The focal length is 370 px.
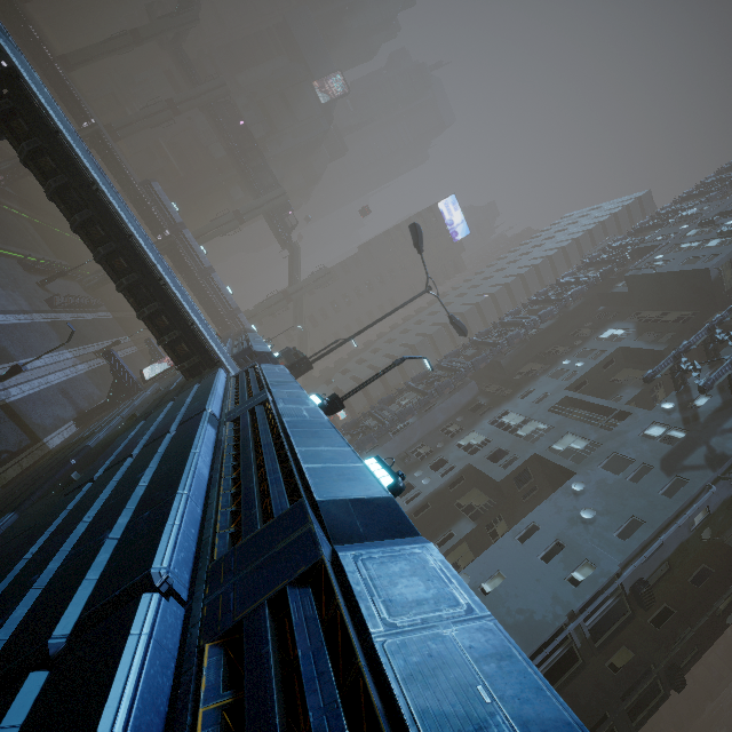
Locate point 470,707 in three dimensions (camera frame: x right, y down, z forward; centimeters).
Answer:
(56, 183, 196)

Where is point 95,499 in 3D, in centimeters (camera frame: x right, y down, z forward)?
(-484, 238, 655)

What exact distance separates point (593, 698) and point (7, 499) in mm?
24878

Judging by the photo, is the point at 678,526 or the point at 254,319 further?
the point at 254,319

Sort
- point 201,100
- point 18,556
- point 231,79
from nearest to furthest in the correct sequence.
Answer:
point 18,556
point 201,100
point 231,79

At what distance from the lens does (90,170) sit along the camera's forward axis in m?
13.1

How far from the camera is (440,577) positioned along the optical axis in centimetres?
298

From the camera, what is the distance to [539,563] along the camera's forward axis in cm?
1652

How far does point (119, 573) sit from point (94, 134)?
2166 inches

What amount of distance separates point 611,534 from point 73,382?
1454 inches

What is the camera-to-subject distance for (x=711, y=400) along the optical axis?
64.0ft

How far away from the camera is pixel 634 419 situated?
21000mm

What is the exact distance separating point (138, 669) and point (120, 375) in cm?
2875

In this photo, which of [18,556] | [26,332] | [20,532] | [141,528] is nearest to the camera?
[141,528]

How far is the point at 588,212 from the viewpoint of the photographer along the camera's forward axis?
228 feet

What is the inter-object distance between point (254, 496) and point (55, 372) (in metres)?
31.9

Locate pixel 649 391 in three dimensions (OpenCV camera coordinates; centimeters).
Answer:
(1943, 177, 2512)

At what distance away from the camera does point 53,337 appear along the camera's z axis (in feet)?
99.6

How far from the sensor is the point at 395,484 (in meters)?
6.19

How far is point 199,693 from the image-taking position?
259cm

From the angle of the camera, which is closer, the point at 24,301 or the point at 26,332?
the point at 26,332

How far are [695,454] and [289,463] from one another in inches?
825

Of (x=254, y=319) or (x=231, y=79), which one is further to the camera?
(x=231, y=79)
